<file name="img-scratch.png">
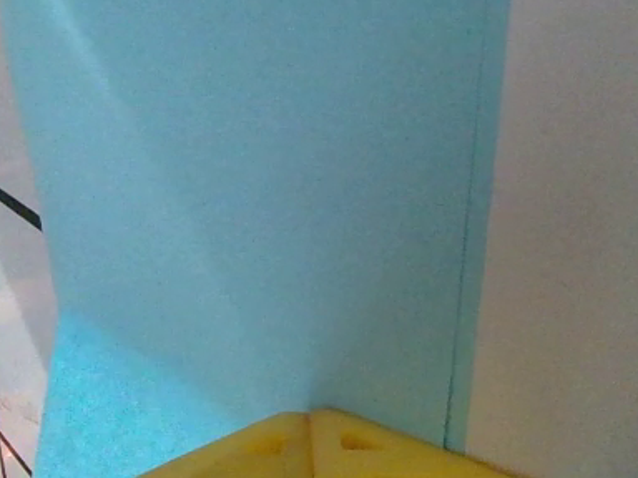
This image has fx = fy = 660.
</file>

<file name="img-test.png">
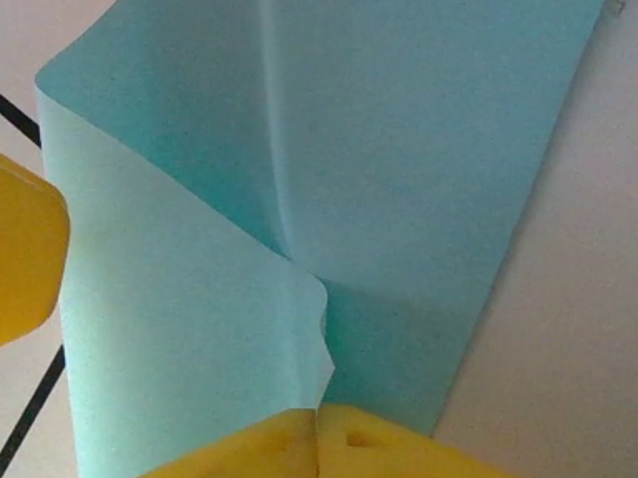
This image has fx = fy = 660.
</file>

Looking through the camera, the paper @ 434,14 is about 0.104 m away.
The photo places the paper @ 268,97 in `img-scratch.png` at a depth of 0.077 m.
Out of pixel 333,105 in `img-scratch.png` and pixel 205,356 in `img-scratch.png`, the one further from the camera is pixel 205,356 in `img-scratch.png`.
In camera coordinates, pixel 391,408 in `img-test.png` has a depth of 0.095 m.
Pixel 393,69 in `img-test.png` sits 0.106 m from the camera.
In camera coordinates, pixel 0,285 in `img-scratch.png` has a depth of 0.174 m.
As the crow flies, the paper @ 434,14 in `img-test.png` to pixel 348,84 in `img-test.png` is 0.018 m.
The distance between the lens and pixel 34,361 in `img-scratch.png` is 0.173 m.
